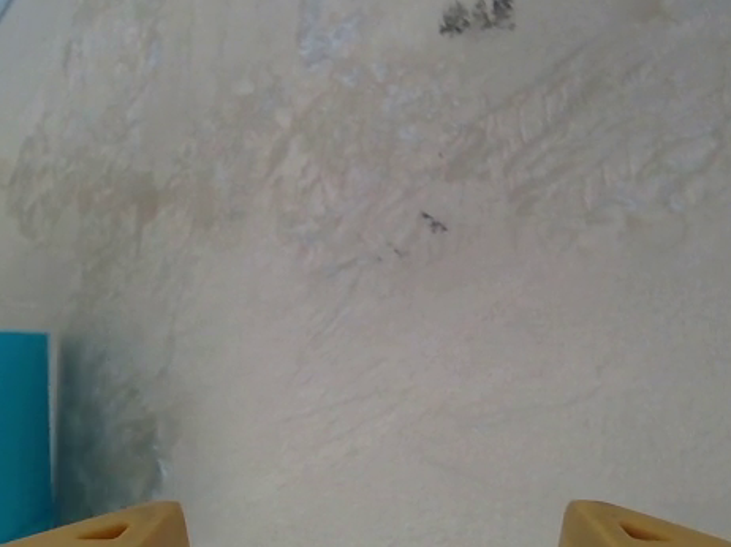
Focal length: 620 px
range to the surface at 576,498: 0.179 meters
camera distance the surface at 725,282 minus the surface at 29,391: -0.152 meters
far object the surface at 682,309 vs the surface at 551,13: the surface at 551,13
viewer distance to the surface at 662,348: 0.170 meters
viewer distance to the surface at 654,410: 0.170 meters
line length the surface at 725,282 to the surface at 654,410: 0.039 meters
